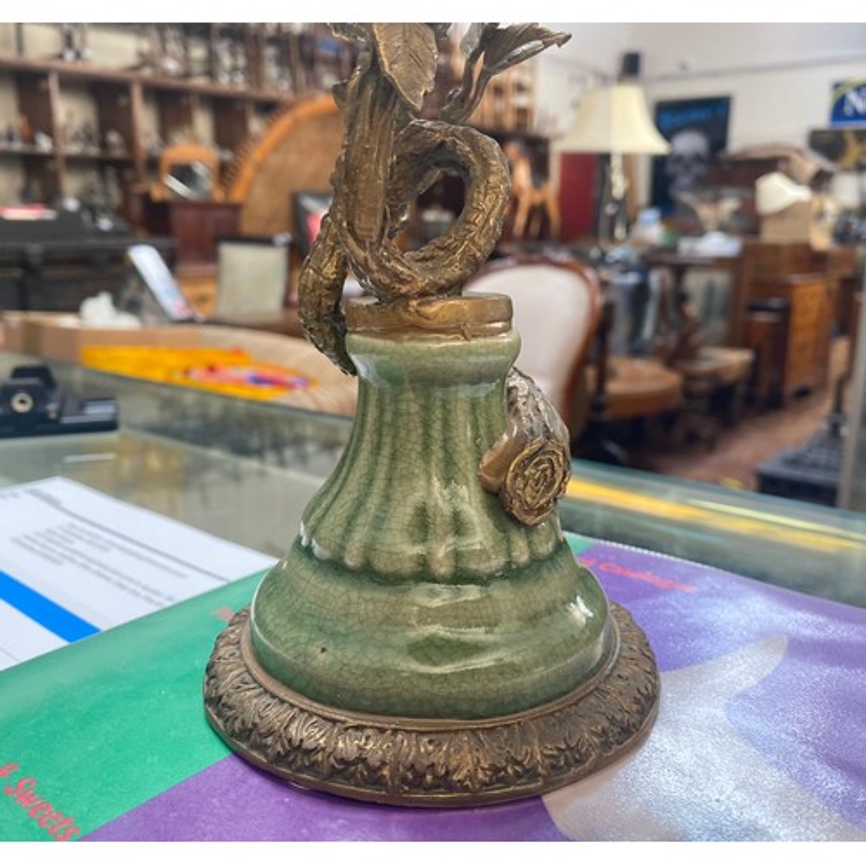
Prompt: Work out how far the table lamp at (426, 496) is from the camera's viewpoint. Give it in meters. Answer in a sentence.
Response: The range from the camera to the table lamp at (426, 496) is 0.46 meters.

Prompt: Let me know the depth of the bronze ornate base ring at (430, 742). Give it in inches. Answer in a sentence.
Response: Looking through the camera, the bronze ornate base ring at (430, 742) is about 17 inches away.

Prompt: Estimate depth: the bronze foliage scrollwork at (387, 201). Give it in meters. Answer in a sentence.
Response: Along the camera's viewing axis, the bronze foliage scrollwork at (387, 201) is 0.45 meters out.

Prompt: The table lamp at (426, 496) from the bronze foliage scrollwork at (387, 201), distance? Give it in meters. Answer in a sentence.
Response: The direct distance between the table lamp at (426, 496) and the bronze foliage scrollwork at (387, 201) works out to 0.10 meters.

